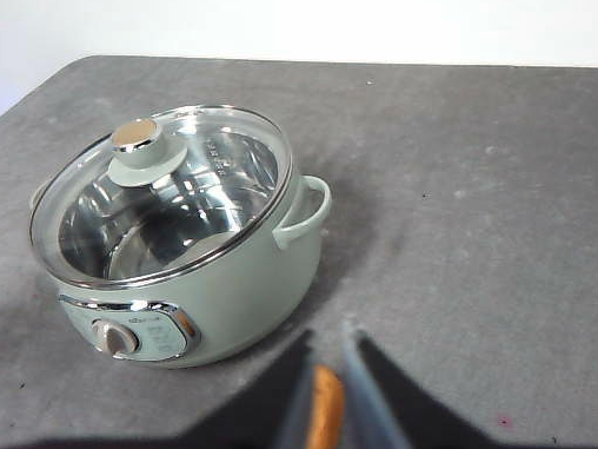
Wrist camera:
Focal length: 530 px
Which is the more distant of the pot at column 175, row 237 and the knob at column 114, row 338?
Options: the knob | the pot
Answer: the pot
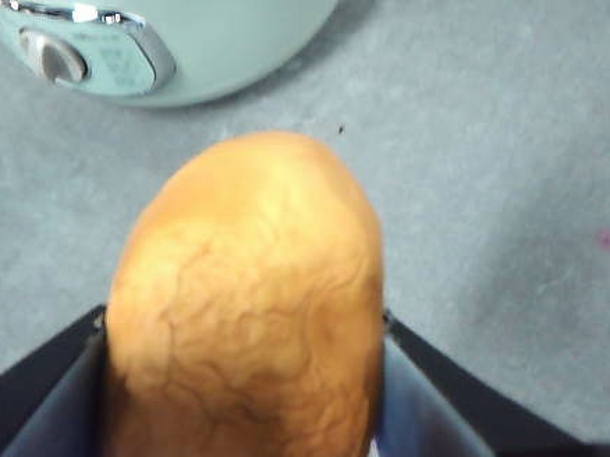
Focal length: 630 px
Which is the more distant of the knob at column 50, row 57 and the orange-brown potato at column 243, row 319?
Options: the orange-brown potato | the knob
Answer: the knob
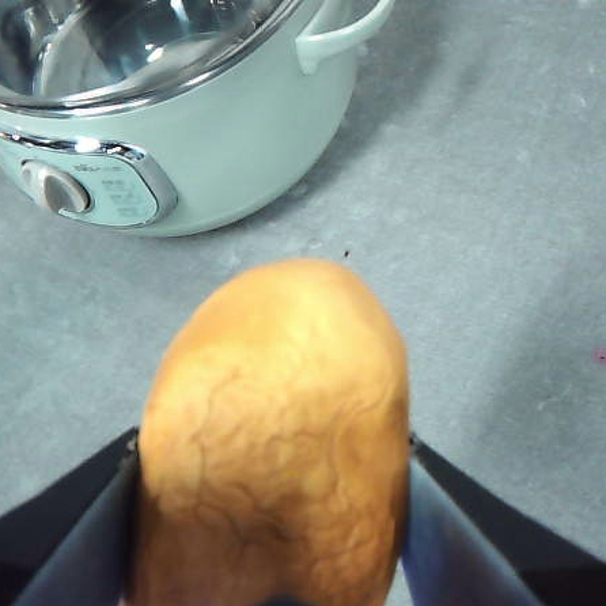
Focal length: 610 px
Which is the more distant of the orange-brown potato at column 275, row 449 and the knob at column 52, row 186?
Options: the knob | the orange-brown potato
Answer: the knob
